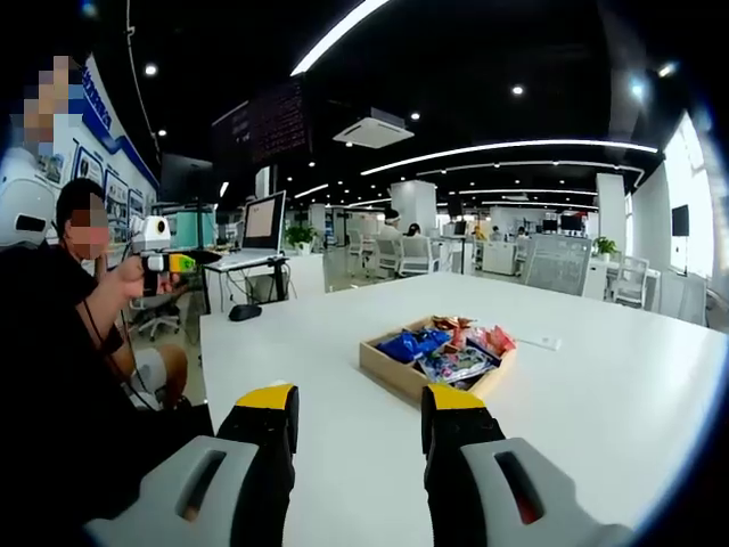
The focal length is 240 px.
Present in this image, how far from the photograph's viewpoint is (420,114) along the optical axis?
9.053ft

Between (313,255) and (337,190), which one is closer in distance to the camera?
(313,255)

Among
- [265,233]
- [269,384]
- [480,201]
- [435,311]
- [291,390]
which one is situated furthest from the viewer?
[480,201]

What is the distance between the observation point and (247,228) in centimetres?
100.2

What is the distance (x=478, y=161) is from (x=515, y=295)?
467.4cm

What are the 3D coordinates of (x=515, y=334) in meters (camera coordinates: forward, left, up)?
(0.464, -0.361, -0.132)

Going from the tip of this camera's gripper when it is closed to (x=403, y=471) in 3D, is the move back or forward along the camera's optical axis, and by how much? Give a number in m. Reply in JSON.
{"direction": "forward", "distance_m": 0.052}

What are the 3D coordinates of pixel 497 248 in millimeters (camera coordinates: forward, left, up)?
(4677, -3022, 640)

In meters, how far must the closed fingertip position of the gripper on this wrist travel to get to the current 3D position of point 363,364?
0.269

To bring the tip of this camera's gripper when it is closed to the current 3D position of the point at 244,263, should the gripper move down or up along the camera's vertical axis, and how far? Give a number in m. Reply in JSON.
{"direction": "up", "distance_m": 0.103}

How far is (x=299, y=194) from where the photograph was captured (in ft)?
17.127

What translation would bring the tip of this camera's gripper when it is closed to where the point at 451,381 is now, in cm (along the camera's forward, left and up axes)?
(12.6, -9.7, -6.8)

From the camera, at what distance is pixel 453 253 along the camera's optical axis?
3.602 metres

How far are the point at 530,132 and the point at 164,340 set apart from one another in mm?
5527

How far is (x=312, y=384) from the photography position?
0.337m

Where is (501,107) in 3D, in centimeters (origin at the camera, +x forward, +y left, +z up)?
(213.6, -184.8, 223.2)

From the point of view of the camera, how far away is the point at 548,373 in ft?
0.972

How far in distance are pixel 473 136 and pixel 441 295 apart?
373.5cm

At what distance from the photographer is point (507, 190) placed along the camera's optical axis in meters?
4.743

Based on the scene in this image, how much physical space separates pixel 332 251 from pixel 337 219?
29.81 inches

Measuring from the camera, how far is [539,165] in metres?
3.666

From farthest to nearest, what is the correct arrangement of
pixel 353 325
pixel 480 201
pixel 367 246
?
pixel 480 201 > pixel 367 246 > pixel 353 325

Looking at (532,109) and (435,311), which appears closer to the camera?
(435,311)

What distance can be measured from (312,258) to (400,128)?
2.249 metres

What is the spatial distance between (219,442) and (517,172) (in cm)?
621.4

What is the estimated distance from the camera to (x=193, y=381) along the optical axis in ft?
4.246
